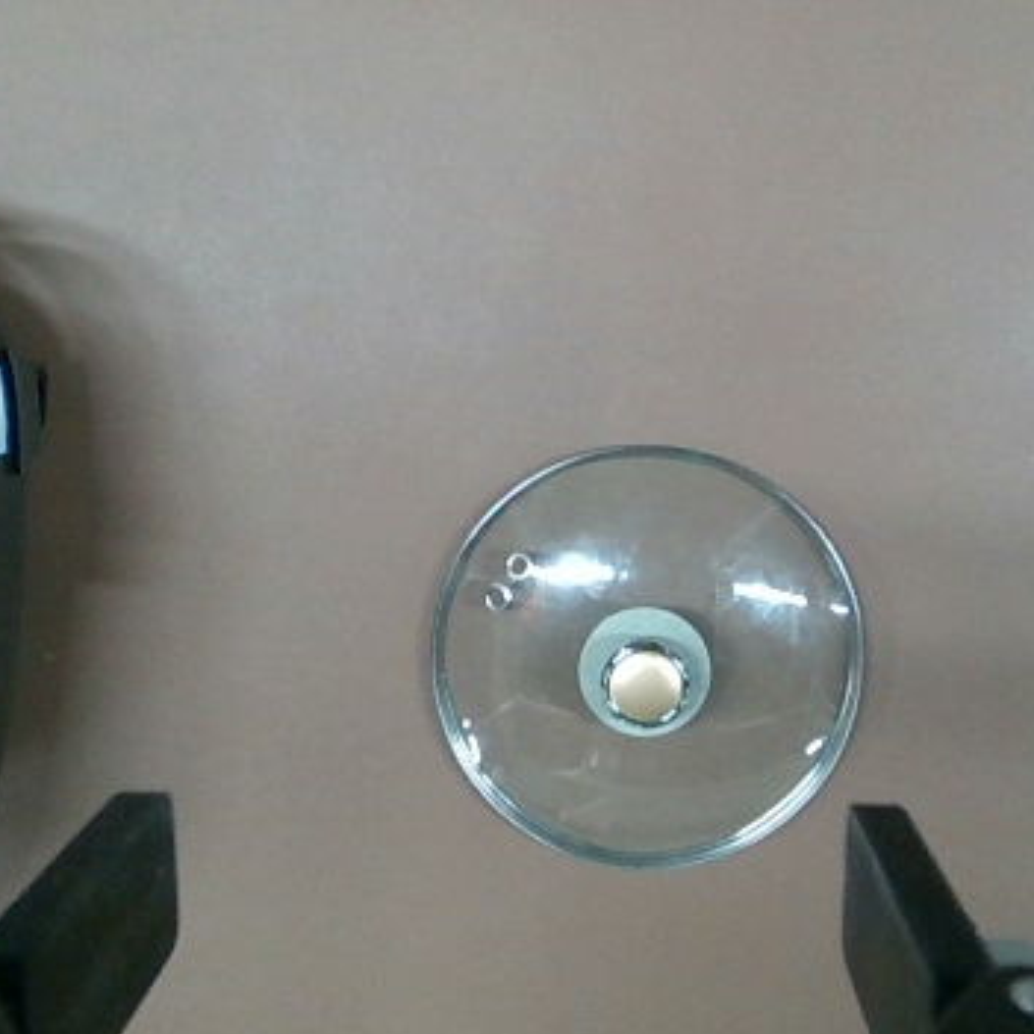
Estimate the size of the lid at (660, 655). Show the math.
Actual size ≈ 23.8 cm
Edge pixels: (434, 655), (861, 655)
Size in the image = 861 − 434 = 427 px
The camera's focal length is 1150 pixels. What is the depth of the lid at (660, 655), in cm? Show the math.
Depth = focal length × actual size ÷ size in the image = 1150 × 23.8 ÷ 427 = 64.1 cm
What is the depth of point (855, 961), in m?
0.15
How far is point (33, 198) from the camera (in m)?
0.64
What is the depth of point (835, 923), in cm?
64.7
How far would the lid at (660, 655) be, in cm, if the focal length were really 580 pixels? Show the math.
Depth = focal length × actual size ÷ size in the image = 580 × 23.8 ÷ 427 = 32.3 cm
